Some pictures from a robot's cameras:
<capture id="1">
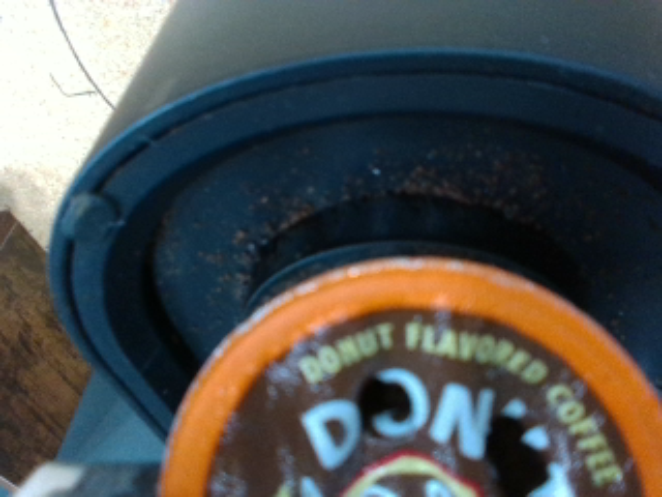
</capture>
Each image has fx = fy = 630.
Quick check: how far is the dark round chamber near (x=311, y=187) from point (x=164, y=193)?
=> 2.1cm
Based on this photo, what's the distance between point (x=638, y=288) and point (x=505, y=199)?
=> 3.0cm
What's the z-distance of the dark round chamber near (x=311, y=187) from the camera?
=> 9.1cm
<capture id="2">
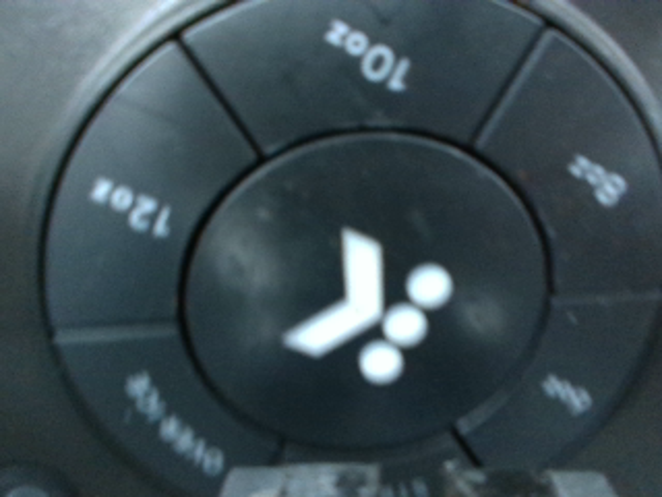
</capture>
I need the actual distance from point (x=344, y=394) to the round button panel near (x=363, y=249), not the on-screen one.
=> 1.8cm
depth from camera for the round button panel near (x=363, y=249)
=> 6.4cm
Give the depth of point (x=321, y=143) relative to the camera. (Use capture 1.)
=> 8.5cm
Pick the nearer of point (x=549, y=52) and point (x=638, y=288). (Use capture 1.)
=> point (x=549, y=52)
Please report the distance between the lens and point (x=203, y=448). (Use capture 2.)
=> 7.2cm
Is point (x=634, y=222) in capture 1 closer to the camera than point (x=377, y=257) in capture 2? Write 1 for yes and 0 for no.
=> 0
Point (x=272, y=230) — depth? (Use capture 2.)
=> 6.2cm
